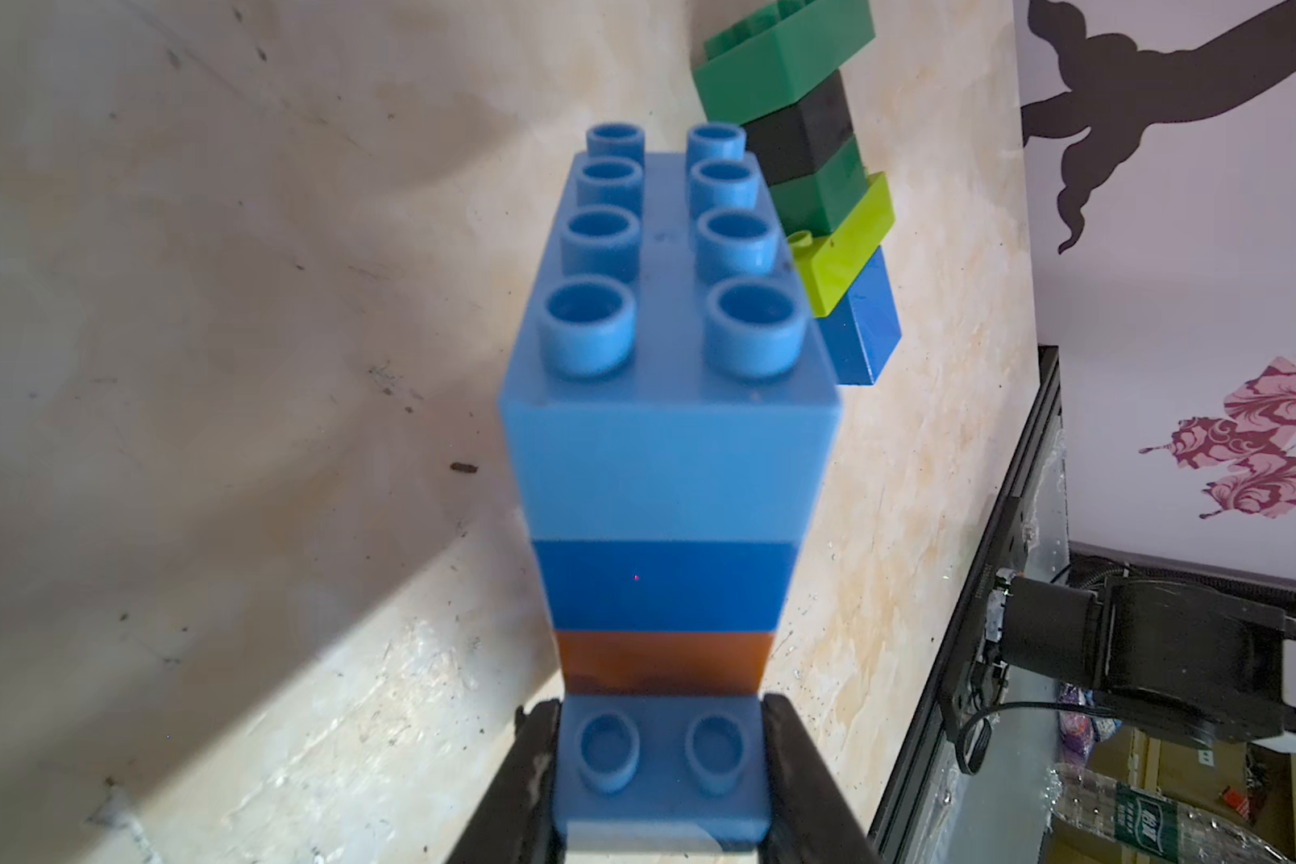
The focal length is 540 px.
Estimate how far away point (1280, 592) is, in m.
0.58
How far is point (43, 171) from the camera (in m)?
0.08
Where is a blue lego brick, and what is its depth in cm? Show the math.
Pixel: (659, 762)
Opposite edges: (556, 773), (767, 774)
Apparent span = √((767 - 556)² + (774 - 773)²) = 211 px
Physical span ≈ 3.0 cm
Depth = focal length · physical span / apparent span = 540 · 3.0 / 211 = 7.7 cm
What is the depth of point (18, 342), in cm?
7.6
